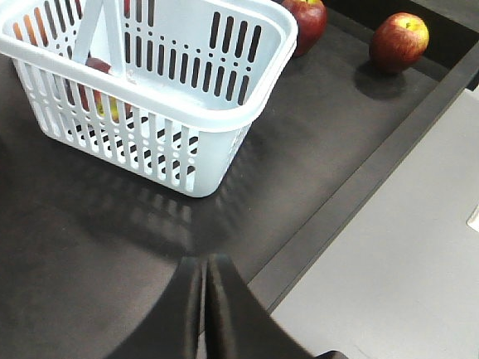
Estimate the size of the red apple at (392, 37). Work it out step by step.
Actual size ≈ 7.2 cm
Edges: (380, 25), (416, 61)
Size in pixels = √((416 - 380)² + (61 - 25)²) = 51 px
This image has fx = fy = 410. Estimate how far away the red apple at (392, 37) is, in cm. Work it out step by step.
Depth = focal length · actual size / size in pixels = 410 · 7.2 / 51 = 57.9 cm
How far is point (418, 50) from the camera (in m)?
0.582
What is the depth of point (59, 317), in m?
0.368
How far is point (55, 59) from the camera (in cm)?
34.5
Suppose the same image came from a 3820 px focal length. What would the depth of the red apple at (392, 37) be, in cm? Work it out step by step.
Depth = focal length · actual size / size in pixels = 3820 · 7.2 / 51 = 539.3 cm
